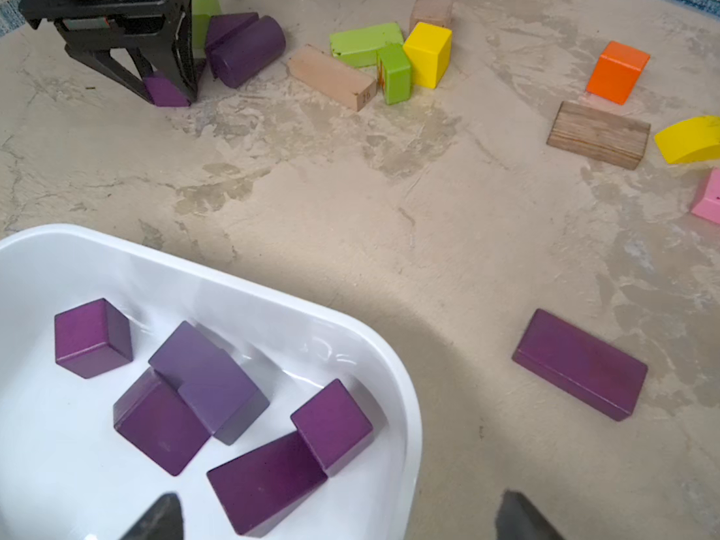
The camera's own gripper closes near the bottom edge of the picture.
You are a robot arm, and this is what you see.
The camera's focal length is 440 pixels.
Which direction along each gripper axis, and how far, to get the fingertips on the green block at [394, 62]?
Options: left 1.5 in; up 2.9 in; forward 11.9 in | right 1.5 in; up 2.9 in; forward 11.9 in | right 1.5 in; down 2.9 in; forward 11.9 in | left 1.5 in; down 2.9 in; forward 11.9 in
right 1.5 in; up 2.9 in; forward 11.9 in
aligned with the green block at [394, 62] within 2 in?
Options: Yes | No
No
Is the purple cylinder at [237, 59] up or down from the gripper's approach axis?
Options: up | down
up
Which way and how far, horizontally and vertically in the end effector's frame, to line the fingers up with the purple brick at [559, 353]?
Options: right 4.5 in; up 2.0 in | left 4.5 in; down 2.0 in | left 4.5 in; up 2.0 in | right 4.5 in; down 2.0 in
right 4.5 in; down 2.0 in
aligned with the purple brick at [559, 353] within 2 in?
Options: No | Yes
No
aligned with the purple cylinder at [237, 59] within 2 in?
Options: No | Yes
No
